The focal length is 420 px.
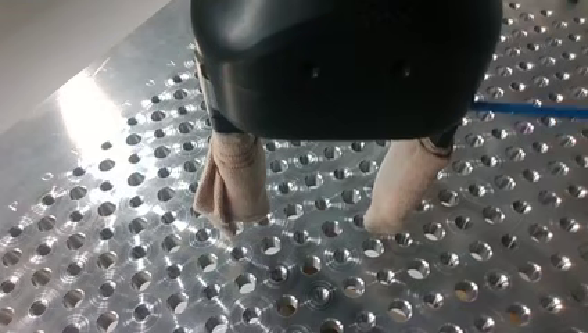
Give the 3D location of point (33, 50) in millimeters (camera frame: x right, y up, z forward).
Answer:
(-180, 88, 287)

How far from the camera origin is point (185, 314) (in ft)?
0.561

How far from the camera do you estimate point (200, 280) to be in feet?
0.588

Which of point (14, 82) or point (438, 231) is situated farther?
point (14, 82)

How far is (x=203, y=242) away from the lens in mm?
191

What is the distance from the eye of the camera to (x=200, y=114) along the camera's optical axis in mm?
240

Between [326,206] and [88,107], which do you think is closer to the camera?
[326,206]

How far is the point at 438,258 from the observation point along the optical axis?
17.9cm

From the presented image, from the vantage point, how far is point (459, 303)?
16.7cm

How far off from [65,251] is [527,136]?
9.06 inches

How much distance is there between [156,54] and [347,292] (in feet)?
0.651

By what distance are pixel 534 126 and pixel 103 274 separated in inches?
8.71

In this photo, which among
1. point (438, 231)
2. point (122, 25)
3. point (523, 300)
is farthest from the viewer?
point (122, 25)

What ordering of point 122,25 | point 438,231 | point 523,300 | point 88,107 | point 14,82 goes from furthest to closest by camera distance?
point 122,25 > point 14,82 > point 88,107 > point 438,231 > point 523,300

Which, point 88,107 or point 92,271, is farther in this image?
point 88,107

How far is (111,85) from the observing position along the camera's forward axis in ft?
0.849

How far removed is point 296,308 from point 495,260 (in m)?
0.086

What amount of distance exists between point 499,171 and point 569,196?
3.1 centimetres

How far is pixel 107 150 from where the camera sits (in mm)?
227

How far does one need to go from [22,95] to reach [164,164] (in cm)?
11.7

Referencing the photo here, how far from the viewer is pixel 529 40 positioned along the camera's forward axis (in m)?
0.262

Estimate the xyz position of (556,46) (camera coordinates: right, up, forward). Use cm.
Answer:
(15.7, 8.1, 25.7)

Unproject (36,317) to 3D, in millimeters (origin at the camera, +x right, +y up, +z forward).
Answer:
(-108, -57, 174)
